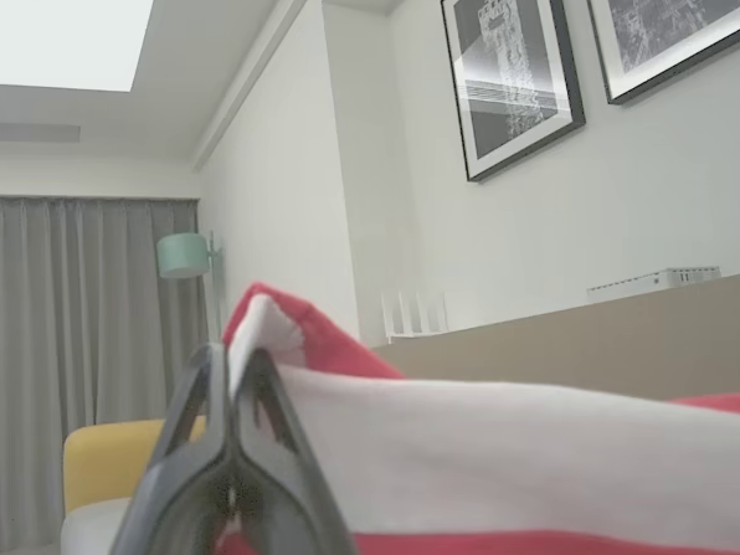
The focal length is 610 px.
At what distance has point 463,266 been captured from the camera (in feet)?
6.825

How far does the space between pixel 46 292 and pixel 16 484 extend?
1.123 metres

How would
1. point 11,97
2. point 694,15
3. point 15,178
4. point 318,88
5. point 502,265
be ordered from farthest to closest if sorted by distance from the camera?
point 15,178
point 11,97
point 318,88
point 502,265
point 694,15

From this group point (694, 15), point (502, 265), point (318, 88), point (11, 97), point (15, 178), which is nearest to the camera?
point (694, 15)

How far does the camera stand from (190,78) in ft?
9.904

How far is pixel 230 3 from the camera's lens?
8.332 feet

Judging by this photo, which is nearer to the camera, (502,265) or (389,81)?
(502,265)

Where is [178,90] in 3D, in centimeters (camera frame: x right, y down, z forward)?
(-98.3, -98.1, 308.7)

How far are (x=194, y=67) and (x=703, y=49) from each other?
2224 millimetres

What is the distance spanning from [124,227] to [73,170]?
464mm

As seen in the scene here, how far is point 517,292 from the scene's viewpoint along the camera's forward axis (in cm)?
188.1

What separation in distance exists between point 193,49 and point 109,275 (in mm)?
1494

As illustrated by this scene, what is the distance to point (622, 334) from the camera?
1.247m

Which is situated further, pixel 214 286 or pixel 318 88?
pixel 214 286

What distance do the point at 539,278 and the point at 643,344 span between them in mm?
610

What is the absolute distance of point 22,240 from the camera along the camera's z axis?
3.304 meters

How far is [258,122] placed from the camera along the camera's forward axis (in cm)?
288.7

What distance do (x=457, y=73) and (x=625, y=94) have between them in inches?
25.18

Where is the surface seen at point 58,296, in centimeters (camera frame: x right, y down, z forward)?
(-183.0, 10.2, 334.0)

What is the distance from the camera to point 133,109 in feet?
10.473

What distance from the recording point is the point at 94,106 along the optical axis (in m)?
3.068

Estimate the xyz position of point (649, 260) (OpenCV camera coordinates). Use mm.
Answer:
(615, -35, 1539)

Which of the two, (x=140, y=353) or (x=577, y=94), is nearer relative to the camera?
(x=577, y=94)
